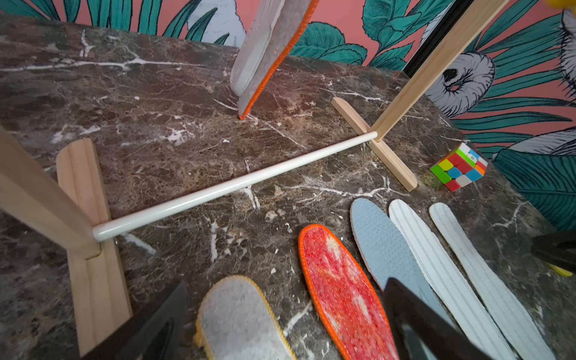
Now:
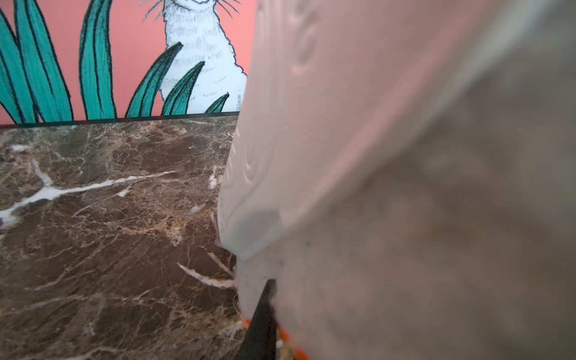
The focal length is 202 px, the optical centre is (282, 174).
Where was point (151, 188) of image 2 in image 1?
[193, 69]
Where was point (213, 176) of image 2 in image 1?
[225, 71]
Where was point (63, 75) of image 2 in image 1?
[132, 0]
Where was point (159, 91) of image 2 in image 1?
[186, 23]
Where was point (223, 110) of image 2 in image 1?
[224, 44]
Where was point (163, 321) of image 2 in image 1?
[211, 113]
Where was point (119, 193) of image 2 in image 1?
[176, 68]
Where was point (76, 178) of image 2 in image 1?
[151, 57]
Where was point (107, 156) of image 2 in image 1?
[164, 51]
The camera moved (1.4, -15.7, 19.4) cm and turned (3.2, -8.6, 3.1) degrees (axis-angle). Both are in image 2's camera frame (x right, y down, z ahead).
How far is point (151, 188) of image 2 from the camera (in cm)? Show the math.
Same point in image 1: (193, 69)
Lens distortion: small, but non-square pixels can throw off triangulation
Depth by eye: about 19.2 cm
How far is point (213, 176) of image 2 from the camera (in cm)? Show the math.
Same point in image 1: (225, 71)
Lens distortion: small, but non-square pixels can throw off triangulation
Depth by eye: about 21.0 cm
